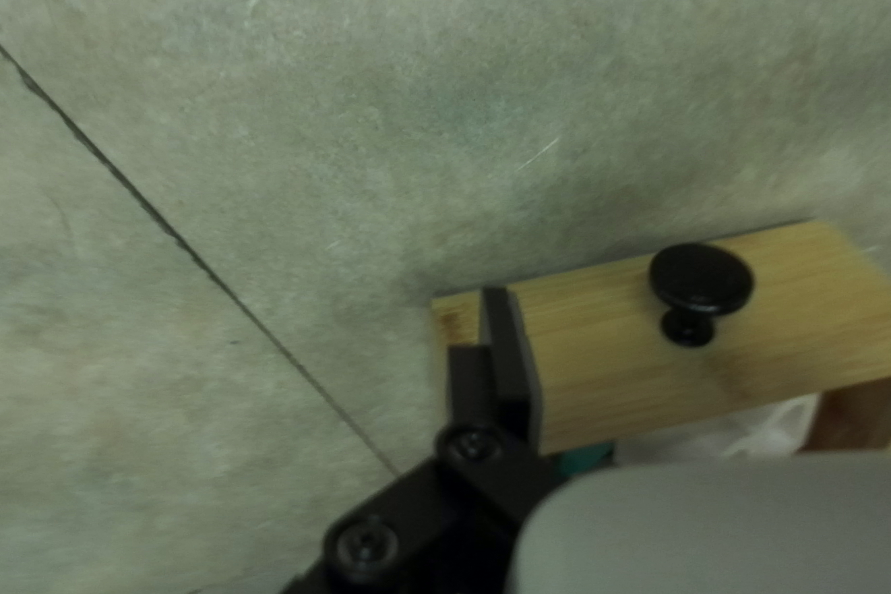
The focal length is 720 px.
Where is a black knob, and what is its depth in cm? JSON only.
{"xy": [699, 276], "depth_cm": 21.8}
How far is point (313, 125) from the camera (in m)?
0.21
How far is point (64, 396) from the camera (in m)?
0.26
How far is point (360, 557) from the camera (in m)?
0.09
